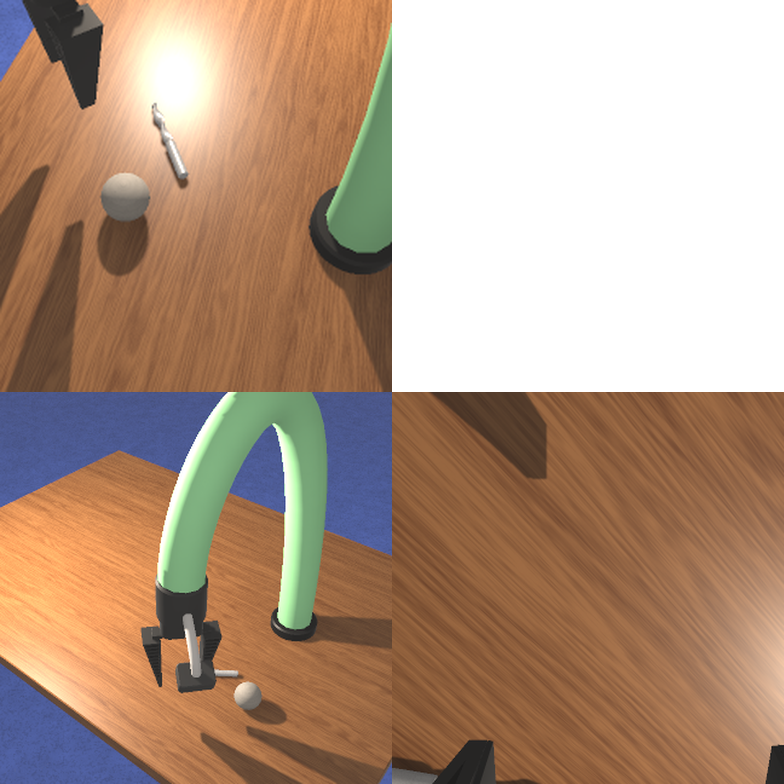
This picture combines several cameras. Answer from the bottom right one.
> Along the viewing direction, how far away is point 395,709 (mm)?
Roughly 195 mm
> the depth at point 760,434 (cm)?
Roughly 15.7 cm
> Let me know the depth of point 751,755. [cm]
Roughly 20.2 cm
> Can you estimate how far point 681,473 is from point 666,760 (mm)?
Roughly 111 mm
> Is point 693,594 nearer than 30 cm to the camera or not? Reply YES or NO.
YES
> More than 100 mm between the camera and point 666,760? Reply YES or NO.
YES
